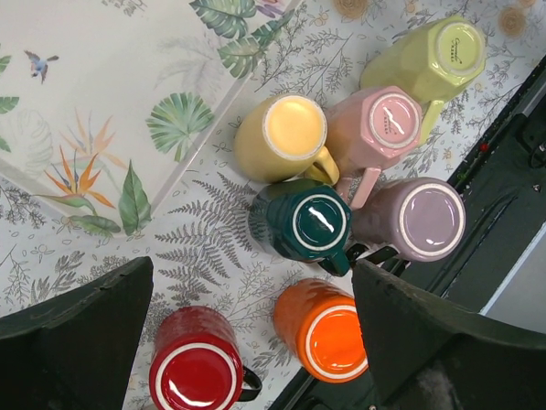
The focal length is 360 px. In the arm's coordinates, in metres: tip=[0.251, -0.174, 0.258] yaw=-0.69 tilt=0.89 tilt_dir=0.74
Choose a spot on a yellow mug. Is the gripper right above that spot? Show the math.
Yellow mug: at (434, 61)
Where the gripper would land: (213, 241)
Error right in the picture: about 0.186 m
Error up in the picture: about 0.165 m
Picture right, in the arm's axes = (cos(yaw), sin(yaw)) = (cos(-0.69), sin(-0.69)) = (0.771, -0.637)
Picture up, in the arm's axes = (-sin(yaw), cos(yaw)) = (0.637, 0.771)
Move = error right * picture right + error up * picture up = 0.186 * (0.771, -0.637) + 0.165 * (0.637, 0.771) = (0.249, 0.009) m
New position = tip + move = (0.251, -0.174) + (0.249, 0.009) = (0.500, -0.165) m
Distance to move = sqrt(0.249^2 + 0.009^2) = 0.249 m
Lined up (within 0.02 m)? 0.249 >= 0.02, so no
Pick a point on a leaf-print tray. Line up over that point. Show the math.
Leaf-print tray: at (93, 98)
Where the gripper would land: (213, 241)
Error right in the picture: about -0.124 m
Error up in the picture: about 0.145 m
Picture right, in the arm's axes = (cos(yaw), sin(yaw)) = (cos(-0.69), sin(-0.69)) = (0.771, -0.637)
Picture up, in the arm's axes = (-sin(yaw), cos(yaw)) = (0.637, 0.771)
Move = error right * picture right + error up * picture up = -0.124 * (0.771, -0.637) + 0.145 * (0.637, 0.771) = (-0.003, 0.191) m
New position = tip + move = (0.251, -0.174) + (-0.003, 0.191) = (0.248, 0.017) m
Distance to move = sqrt((-0.003)^2 + 0.191^2) = 0.191 m
Lined up to begin with (within 0.02 m)? 0.191 >= 0.02, so no
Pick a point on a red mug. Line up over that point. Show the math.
Red mug: at (199, 373)
Where the gripper would land: (213, 241)
Error right in the picture: about -0.015 m
Error up in the picture: about -0.111 m
Picture right, in the arm's axes = (cos(yaw), sin(yaw)) = (cos(-0.69), sin(-0.69)) = (0.771, -0.637)
Picture up, in the arm's axes = (-sin(yaw), cos(yaw)) = (0.637, 0.771)
Move = error right * picture right + error up * picture up = -0.015 * (0.771, -0.637) + (-0.111) * (0.637, 0.771) = (-0.082, -0.076) m
New position = tip + move = (0.251, -0.174) + (-0.082, -0.076) = (0.169, -0.250) m
Distance to move = sqrt((-0.082)^2 + (-0.076)^2) = 0.112 m
Lined up to begin with (within 0.02 m)? 0.112 >= 0.02, so no
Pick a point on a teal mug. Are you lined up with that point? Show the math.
Teal mug: at (299, 220)
Where the gripper would land: (213, 241)
Error right in the picture: about 0.063 m
Error up in the picture: about 0.022 m
Picture right, in the arm's axes = (cos(yaw), sin(yaw)) = (cos(-0.69), sin(-0.69)) = (0.771, -0.637)
Picture up, in the arm's axes = (-sin(yaw), cos(yaw)) = (0.637, 0.771)
Move = error right * picture right + error up * picture up = 0.063 * (0.771, -0.637) + 0.022 * (0.637, 0.771) = (0.063, -0.023) m
New position = tip + move = (0.251, -0.174) + (0.063, -0.023) = (0.314, -0.197) m
Distance to move = sqrt(0.063^2 + (-0.023)^2) = 0.067 m
Lined up (within 0.02 m)? 0.067 >= 0.02, so no
